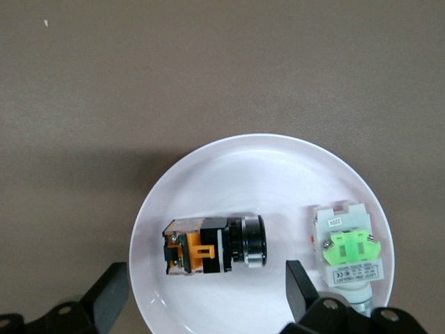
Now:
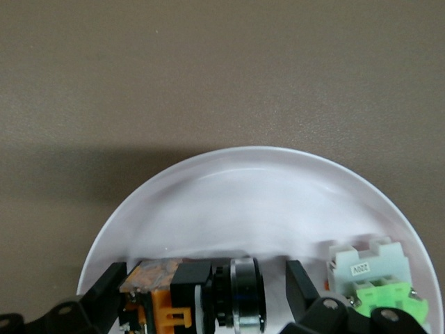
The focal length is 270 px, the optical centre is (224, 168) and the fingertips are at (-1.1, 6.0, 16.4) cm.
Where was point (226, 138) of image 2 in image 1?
[238, 128]
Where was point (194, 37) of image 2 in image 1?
[214, 53]
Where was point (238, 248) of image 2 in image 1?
[247, 210]
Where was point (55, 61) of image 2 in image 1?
[111, 71]
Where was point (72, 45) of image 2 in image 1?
[124, 59]
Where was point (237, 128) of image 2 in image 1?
[246, 121]
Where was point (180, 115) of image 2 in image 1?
[204, 111]
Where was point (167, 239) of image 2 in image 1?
[193, 205]
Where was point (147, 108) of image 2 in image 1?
[179, 106]
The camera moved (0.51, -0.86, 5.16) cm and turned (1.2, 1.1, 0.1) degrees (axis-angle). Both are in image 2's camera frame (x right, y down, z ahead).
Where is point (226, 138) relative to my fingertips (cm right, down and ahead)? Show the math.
In image 1: (238, 128)
Lens distortion: small
With the camera's turn undone = (238, 128) rotated by (-1.2, -1.1, -0.1) degrees = (233, 134)
Shift in x = 233 - 226 = 7 px, too small to triangulate
Depth ≈ 14.8 cm
Right of the camera = (x - centre x) * depth / focal length = (226 - 224) * 14.8 / 270 = 0.1 cm
Down from the camera = (y - centre y) * depth / focal length = (138 - 168) * 14.8 / 270 = -1.6 cm
From the fingertips = (right, down, depth) - fingertips = (0.1, -1.6, 14.8) - (-1.1, 6.0, 16.4) = (1.2, -7.6, -1.6) cm
If I closed now, would that point be between the fingertips? no
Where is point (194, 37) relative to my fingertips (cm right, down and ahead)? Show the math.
In image 1: (214, 53)
Lens distortion: small
With the camera's turn undone = (214, 53) rotated by (-1.2, -1.1, -0.1) degrees = (209, 60)
Shift in y = 60 - 37 = 23 px
Pixels from centre = 60 - 168 = -108 px
Depth = (focal length * move down - pixels from centre * move ahead) / shift = (270 * (-0.86) - (-108) * 5.16) / 23 = (-232.2 - (-557.28)) / 23 = 325.08 / 23 = 14.1 cm
Right of the camera = (x - centre x) * depth / focal length = (194 - 224) * 14.1 / 270 = -1.6 cm
Down from the camera = (y - centre y) * depth / focal length = (37 - 168) * 14.1 / 270 = -6.8 cm
From the fingertips = (right, down, depth) - fingertips = (-1.6, -6.8, 14.1) - (-1.1, 6.0, 16.4) = (-0.5, -12.8, -2.3) cm
If I closed now, would that point be between the fingertips? no
